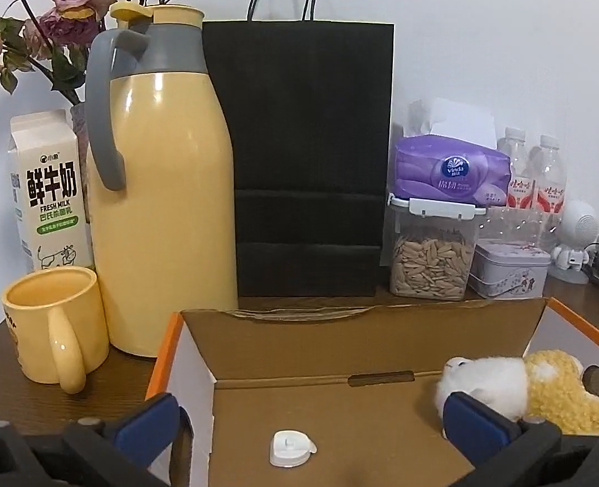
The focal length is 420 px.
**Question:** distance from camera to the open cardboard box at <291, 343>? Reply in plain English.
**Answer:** Around 0.313 metres.

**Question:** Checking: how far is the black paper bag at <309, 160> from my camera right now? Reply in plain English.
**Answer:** 0.462 metres from the camera.

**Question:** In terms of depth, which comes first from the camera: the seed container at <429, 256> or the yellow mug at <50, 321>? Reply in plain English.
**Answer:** It looks like the yellow mug is nearer.

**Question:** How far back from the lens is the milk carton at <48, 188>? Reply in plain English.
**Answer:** 0.386 metres.

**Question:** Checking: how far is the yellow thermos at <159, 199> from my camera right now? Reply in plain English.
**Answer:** Maybe 0.318 metres.

